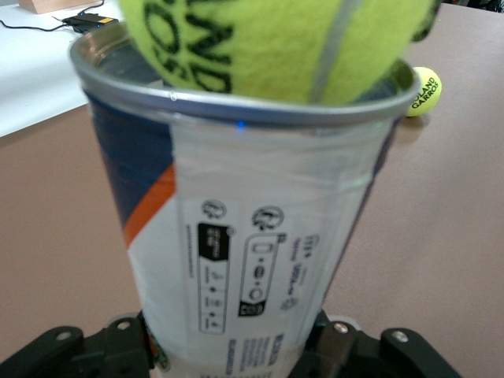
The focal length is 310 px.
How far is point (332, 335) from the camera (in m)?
0.108
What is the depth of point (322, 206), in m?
0.067
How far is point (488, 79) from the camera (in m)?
0.536
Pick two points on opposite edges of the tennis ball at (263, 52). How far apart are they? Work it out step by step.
Real size: about 5.6 cm
Edges: (141, 52), (402, 52)
Size in pixels = 402 - 141 = 261 px
